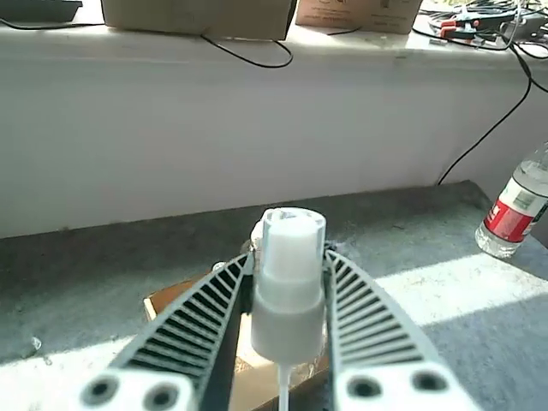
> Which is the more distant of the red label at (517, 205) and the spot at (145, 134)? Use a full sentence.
In terms of distance to the camera, between the red label at (517, 205) and the spot at (145, 134) the larger belongs to the red label at (517, 205).
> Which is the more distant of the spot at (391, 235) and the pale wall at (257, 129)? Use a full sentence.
In terms of distance to the camera, between the spot at (391, 235) and the pale wall at (257, 129) the larger belongs to the spot at (391, 235).
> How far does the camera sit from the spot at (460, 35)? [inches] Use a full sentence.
The depth of the spot at (460, 35) is 21.5 in.
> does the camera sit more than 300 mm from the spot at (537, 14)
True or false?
true
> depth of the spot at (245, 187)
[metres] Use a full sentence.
The spot at (245, 187) is at a depth of 0.589 m.
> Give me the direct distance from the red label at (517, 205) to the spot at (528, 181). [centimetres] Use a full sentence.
Measured in 3D, the distance from the red label at (517, 205) to the spot at (528, 181) is 3.9 cm.
